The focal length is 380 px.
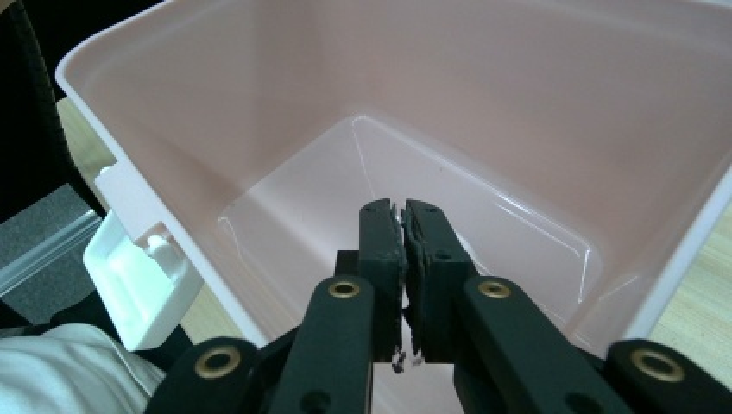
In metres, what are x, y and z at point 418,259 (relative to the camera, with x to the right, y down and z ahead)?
(0.011, 0.011, 0.080)

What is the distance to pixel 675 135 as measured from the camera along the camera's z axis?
0.452ft

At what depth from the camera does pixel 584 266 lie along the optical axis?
19.7 centimetres

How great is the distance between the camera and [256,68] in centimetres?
22.0

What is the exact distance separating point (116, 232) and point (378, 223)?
89 millimetres

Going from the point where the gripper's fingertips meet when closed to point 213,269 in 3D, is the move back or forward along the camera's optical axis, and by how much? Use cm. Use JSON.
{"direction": "back", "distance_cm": 2.5}

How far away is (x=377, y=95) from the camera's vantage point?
0.887 feet

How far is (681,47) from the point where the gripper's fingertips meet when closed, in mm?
109

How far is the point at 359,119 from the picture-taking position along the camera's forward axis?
0.294 m

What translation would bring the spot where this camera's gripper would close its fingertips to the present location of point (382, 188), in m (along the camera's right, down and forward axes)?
(0.003, -0.018, 0.138)

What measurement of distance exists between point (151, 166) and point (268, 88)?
8.2 centimetres

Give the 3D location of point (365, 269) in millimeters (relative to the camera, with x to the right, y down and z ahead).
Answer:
(0, 13, 77)

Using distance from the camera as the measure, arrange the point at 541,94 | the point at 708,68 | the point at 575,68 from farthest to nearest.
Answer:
1. the point at 541,94
2. the point at 575,68
3. the point at 708,68

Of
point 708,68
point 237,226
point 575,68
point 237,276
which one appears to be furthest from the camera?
point 237,226

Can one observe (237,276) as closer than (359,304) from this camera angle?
No

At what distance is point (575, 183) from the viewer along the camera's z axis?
0.190 meters

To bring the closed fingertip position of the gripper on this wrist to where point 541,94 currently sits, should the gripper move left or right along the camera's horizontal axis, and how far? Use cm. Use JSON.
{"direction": "right", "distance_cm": 7.1}

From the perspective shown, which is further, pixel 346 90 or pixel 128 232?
pixel 346 90

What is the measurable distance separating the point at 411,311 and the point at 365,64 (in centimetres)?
20.8

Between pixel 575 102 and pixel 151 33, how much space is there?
0.636 feet

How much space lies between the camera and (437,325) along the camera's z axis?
77 mm

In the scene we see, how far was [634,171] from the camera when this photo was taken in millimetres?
162

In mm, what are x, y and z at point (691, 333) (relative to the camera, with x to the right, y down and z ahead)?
(153, 60, 175)

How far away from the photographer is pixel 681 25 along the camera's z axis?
11.7 centimetres

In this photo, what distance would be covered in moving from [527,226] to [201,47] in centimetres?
20.3

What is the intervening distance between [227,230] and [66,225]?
124.2 centimetres

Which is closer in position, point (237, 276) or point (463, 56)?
point (463, 56)
